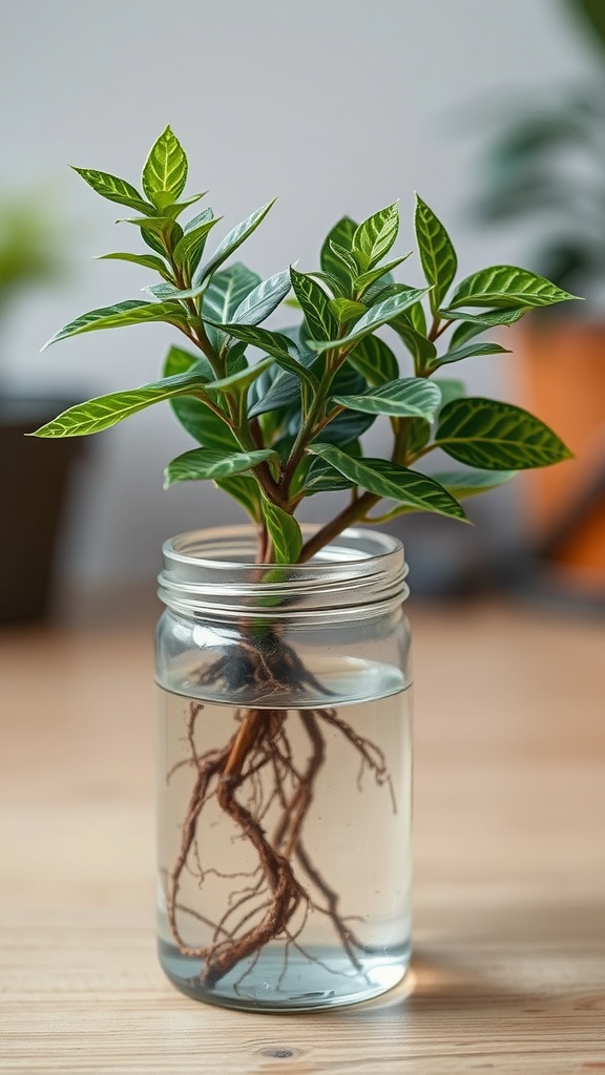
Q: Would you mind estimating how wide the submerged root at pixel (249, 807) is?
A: 6.5 cm.
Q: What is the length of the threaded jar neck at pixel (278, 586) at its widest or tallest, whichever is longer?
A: 7.6 cm.
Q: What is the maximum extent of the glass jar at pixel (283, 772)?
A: 15.0 cm.
